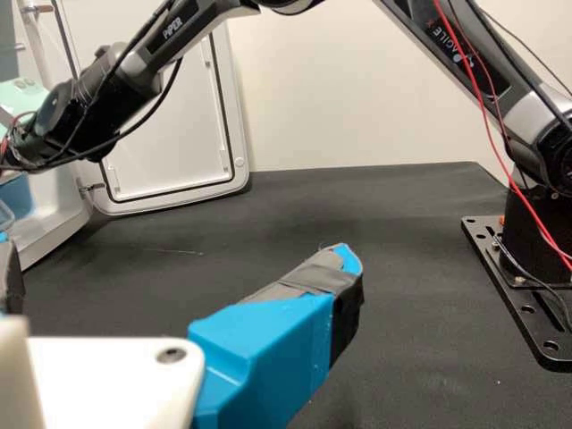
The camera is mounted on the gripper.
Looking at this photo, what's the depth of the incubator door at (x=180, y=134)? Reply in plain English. Measured from the camera, the incubator door at (x=180, y=134) is 27.0 inches away.
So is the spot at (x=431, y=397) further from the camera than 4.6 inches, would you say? Yes
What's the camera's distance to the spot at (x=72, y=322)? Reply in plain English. The spot at (x=72, y=322) appears at a camera distance of 16.3 inches.
